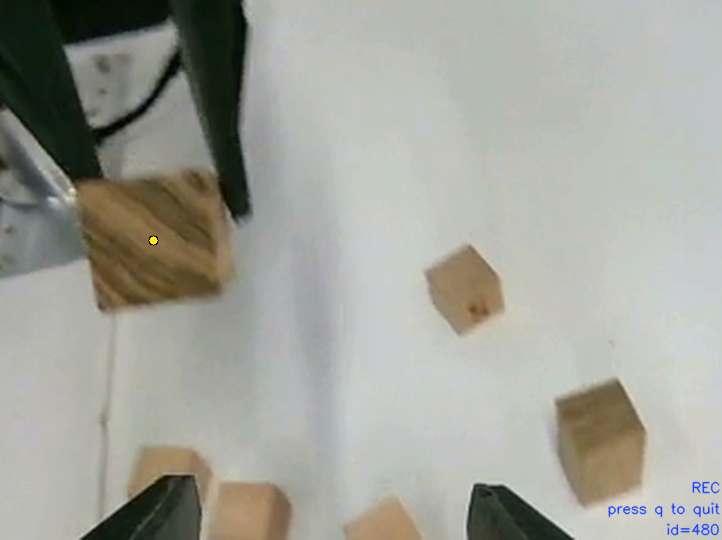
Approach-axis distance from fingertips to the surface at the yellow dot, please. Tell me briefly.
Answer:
77 millimetres more.
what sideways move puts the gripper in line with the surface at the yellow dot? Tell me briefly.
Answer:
Probably 39 millimetres to the left.
